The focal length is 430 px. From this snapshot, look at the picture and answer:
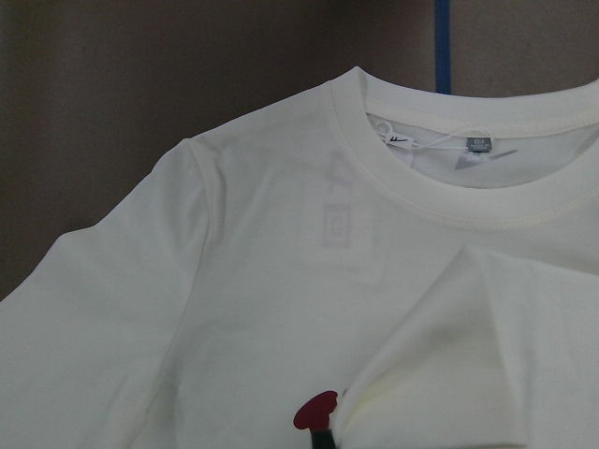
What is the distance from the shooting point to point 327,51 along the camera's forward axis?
12.29 inches

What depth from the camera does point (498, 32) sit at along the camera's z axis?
0.294 metres

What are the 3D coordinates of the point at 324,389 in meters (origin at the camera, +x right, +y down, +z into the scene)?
(0.015, 0.105, 0.273)

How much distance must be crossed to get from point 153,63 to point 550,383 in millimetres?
348

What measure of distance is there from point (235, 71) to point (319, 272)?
0.529 feet

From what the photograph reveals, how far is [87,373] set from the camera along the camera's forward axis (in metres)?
0.300

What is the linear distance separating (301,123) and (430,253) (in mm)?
126

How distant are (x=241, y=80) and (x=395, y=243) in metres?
0.163

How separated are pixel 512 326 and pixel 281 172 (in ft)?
0.579

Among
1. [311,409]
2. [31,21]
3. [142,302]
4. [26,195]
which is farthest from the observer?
[31,21]

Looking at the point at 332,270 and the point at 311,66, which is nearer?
the point at 332,270

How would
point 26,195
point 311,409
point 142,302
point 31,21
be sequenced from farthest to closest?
point 31,21
point 26,195
point 142,302
point 311,409

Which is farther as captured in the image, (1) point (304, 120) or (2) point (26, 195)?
(2) point (26, 195)

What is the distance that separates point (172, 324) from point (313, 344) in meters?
0.098

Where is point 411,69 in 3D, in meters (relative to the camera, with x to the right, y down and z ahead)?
(0.077, -0.106, 0.300)

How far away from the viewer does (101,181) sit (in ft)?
1.062

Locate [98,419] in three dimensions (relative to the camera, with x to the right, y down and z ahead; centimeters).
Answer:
(-13.7, 13.4, 29.3)

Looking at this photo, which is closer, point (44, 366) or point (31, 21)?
point (44, 366)

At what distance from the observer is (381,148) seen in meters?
0.294

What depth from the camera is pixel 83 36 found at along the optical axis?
347 mm

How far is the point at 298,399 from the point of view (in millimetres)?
274

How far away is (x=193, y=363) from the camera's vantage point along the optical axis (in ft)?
0.949

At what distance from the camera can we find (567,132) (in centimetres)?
27.7
